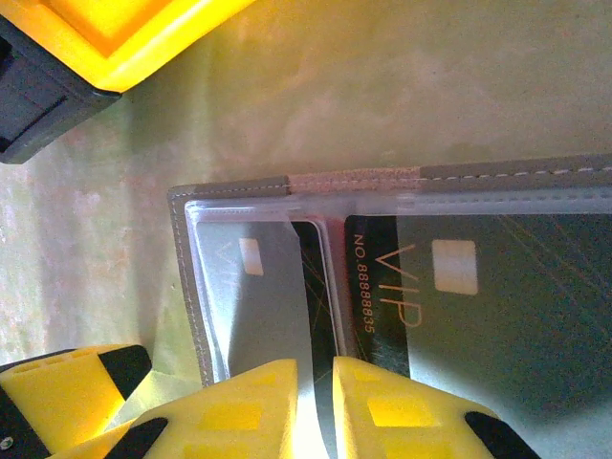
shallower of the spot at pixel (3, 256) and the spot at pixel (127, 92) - the spot at pixel (127, 92)
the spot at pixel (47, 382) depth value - 169 mm
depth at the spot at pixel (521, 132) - 76 mm
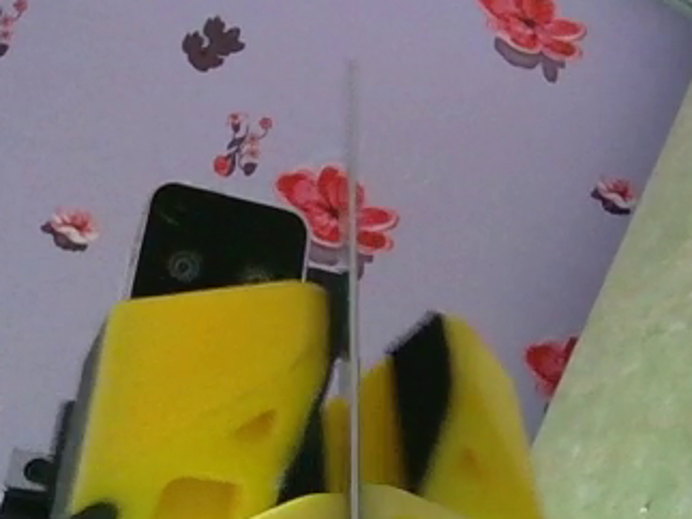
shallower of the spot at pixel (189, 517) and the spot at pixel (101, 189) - the spot at pixel (189, 517)
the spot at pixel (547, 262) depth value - 787 mm
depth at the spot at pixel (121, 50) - 746 mm
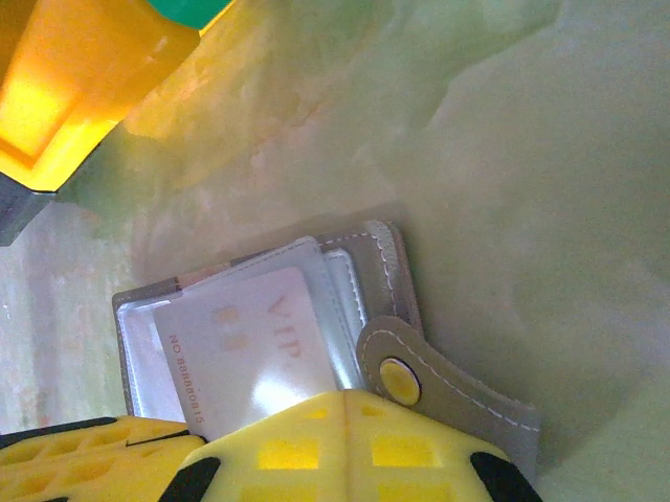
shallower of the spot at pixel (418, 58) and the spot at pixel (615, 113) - the spot at pixel (615, 113)
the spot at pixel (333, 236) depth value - 98 mm
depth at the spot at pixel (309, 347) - 99 mm
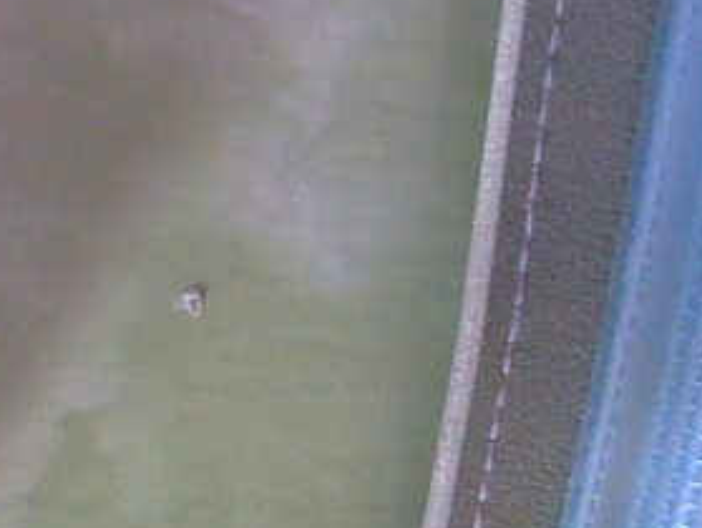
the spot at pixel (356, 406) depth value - 92 mm
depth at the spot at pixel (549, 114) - 93 mm
